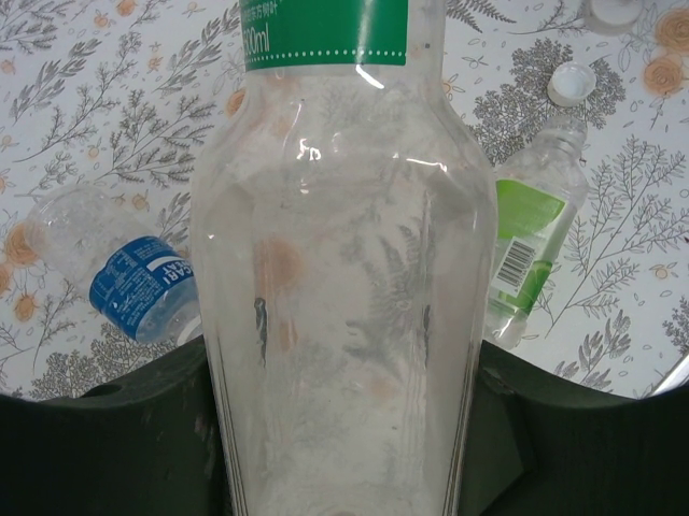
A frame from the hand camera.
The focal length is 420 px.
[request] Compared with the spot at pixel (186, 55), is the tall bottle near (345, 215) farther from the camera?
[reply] No
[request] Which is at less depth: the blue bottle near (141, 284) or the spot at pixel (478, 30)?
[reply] The blue bottle near (141, 284)
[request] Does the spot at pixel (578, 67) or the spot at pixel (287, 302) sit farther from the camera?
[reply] The spot at pixel (578, 67)
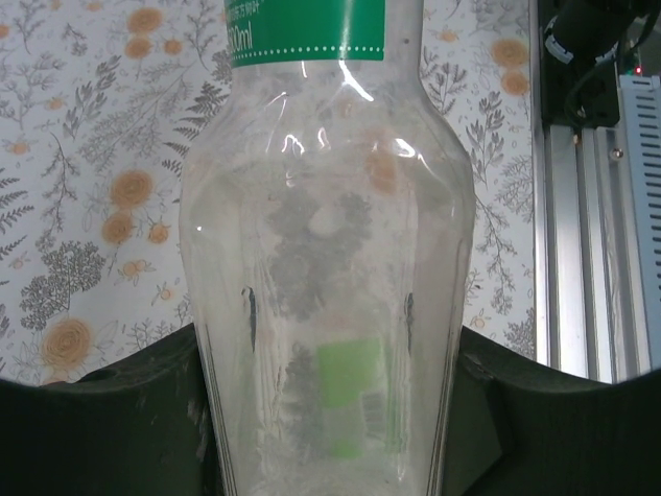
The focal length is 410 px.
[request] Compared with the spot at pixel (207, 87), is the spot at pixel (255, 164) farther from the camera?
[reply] No
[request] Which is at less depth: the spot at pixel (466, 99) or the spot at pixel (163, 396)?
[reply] The spot at pixel (163, 396)
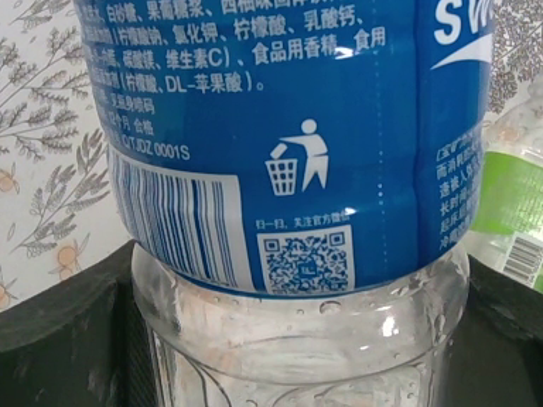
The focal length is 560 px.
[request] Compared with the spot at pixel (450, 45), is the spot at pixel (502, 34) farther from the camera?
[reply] Yes
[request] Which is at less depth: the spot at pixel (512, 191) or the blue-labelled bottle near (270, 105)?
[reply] The blue-labelled bottle near (270, 105)
